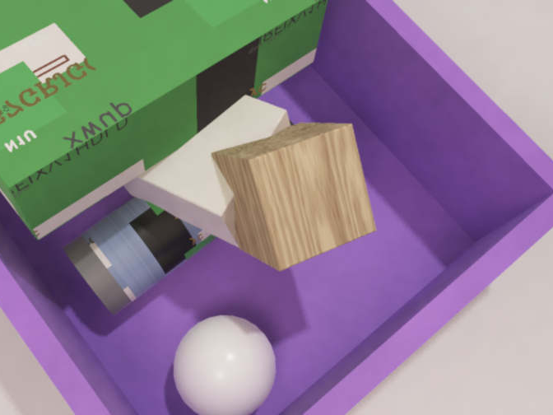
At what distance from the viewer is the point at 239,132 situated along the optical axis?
36.6 cm

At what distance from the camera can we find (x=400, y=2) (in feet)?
1.798

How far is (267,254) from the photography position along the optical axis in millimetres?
334

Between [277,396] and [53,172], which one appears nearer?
[53,172]

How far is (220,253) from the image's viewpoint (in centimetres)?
45.9

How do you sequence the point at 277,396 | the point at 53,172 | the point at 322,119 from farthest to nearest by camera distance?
the point at 322,119 → the point at 277,396 → the point at 53,172

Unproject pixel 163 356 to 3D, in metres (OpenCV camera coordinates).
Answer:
(-0.080, 0.105, 0.432)

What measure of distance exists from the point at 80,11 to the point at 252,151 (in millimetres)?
124

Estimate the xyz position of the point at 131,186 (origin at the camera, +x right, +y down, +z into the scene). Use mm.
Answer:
(-94, -14, 396)

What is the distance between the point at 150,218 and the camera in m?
0.403

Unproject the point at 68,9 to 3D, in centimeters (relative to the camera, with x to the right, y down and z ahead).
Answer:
(-11.4, -10.9, 33.5)

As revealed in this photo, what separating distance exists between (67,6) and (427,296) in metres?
0.270

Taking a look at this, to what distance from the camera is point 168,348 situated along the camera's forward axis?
1.425 feet

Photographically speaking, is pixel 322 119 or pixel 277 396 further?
pixel 322 119

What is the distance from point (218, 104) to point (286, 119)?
0.043 meters

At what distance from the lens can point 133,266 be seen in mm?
397

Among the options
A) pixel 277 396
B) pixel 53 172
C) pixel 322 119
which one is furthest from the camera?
pixel 322 119

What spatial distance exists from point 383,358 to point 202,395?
0.115 metres

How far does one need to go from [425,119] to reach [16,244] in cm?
30.8

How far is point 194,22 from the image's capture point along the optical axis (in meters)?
0.339

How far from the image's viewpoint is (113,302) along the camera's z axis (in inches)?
15.67

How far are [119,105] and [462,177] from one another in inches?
9.79
